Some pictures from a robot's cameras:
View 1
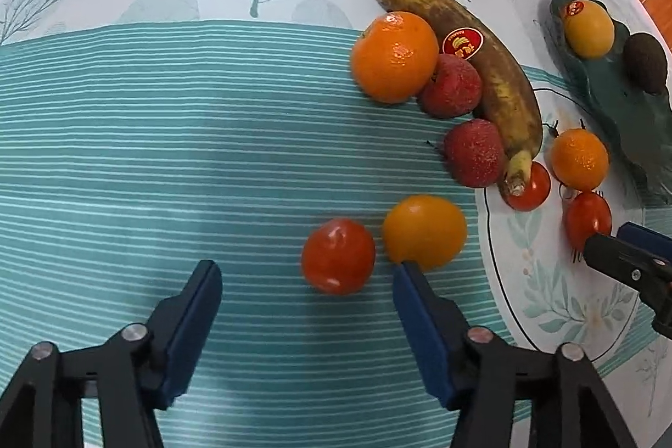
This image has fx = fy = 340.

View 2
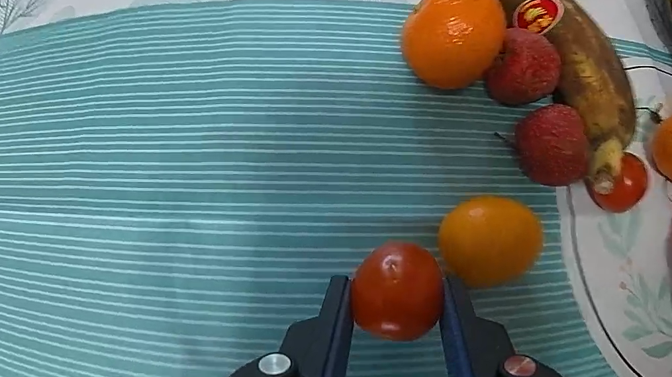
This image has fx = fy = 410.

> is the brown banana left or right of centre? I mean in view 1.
Right.
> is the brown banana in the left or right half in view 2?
Right.
